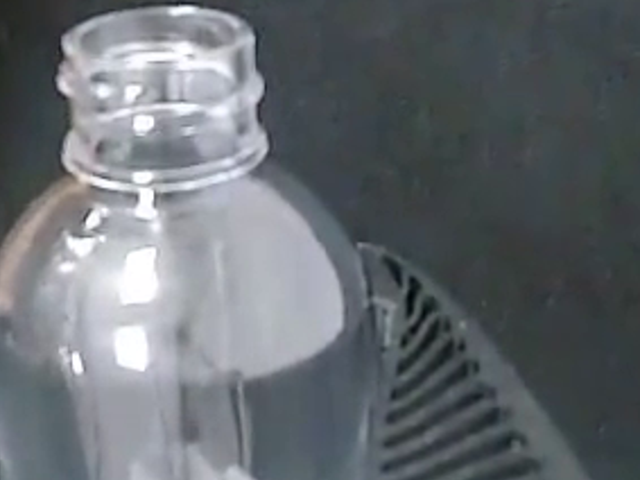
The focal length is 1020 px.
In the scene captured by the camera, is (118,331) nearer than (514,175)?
Yes

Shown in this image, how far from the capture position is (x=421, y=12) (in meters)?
0.228

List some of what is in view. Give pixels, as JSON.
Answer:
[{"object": "clear bottle", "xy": [175, 309]}]

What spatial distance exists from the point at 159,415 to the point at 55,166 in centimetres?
10.1

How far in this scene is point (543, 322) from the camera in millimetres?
212

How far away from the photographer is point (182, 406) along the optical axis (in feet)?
0.360

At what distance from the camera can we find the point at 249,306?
113 mm

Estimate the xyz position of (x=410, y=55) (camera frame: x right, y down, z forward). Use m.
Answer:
(0.020, -0.040, 0.224)

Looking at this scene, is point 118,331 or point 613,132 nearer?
point 118,331

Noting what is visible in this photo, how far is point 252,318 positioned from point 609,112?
143 mm

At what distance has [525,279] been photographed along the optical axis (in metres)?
0.213

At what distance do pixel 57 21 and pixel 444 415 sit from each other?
136 mm

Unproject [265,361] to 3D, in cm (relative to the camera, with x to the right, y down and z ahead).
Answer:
(-0.6, 1.3, 11.2)

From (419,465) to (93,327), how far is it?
0.037m

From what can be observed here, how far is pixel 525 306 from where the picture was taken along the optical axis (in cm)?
21.2

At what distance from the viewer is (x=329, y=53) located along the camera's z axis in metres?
0.219

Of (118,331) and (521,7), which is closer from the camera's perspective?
(118,331)

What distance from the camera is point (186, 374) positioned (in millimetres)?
110
